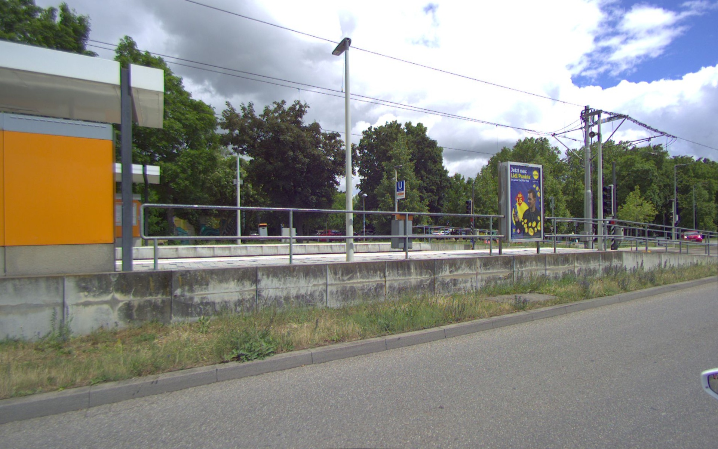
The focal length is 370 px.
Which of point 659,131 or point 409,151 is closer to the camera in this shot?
point 659,131

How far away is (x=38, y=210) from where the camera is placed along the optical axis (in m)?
4.63

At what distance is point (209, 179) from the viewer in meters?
29.8

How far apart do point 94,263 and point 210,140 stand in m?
22.5

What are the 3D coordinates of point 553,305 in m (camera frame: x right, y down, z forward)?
(3.45, 1.34, 6.61)

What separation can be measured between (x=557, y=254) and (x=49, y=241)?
10368 millimetres

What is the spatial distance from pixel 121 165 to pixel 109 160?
0.75 feet

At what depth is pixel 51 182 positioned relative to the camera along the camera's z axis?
4.70 meters

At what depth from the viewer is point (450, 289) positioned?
7.71 meters

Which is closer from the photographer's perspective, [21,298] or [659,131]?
[21,298]

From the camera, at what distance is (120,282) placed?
4.93 m

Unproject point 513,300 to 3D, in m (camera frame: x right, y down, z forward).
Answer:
(2.66, 1.23, 6.46)

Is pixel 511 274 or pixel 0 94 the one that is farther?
pixel 511 274

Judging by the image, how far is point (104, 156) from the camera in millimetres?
4957

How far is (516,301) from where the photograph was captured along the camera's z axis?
6.45 metres

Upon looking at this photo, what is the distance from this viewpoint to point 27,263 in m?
4.58

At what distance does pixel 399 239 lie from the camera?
738cm

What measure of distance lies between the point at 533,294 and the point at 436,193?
29.7 metres

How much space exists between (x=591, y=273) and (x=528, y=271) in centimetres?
256

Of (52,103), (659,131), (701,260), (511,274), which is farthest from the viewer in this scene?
(659,131)

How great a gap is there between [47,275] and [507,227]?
851cm

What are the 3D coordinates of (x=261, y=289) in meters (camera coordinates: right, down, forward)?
(-1.58, 0.93, 5.77)

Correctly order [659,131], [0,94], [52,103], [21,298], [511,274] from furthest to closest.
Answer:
[659,131]
[511,274]
[52,103]
[0,94]
[21,298]
